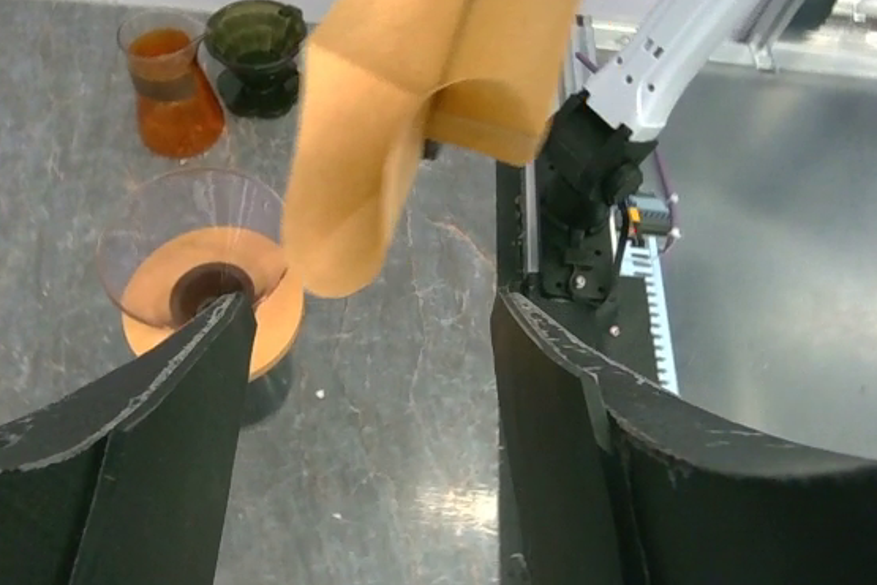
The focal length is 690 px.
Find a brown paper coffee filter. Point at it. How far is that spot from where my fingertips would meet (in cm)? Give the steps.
Where the fingertips would meet: pixel (370, 310), depth ~ 14.9 cm
Brown paper coffee filter: pixel (440, 37), depth ~ 17.4 cm
Forward = object depth - fingertip depth = 17.4 - 14.9 = 2.5 cm
Right of the fingertips ~ 1.7 cm
Down from the fingertips ~ -6.6 cm
Total distance = sqrt(forward**2 + right**2 + down**2) = sqrt(2.5**2 + 1.7**2 + (-6.6)**2) = 7.3 cm
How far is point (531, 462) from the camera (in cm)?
11.3
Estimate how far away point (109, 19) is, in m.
0.823
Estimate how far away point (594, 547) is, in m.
0.081
